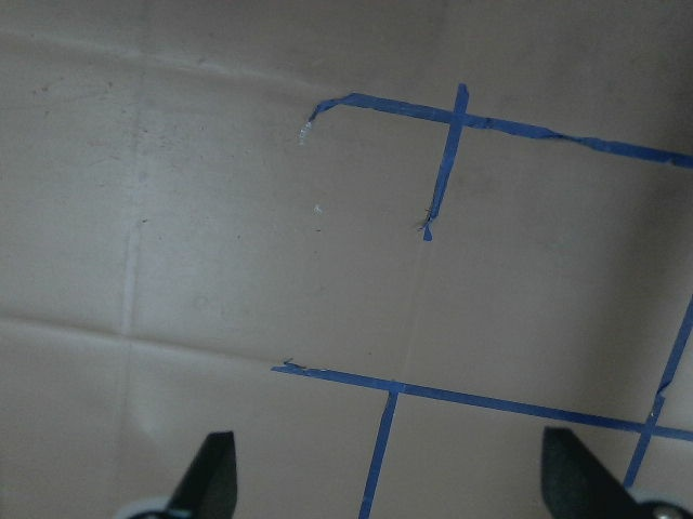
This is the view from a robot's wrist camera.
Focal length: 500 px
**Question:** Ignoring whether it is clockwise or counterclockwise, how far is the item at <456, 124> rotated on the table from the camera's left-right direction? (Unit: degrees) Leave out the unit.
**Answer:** 78

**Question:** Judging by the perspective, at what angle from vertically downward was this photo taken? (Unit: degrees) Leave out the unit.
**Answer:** 14

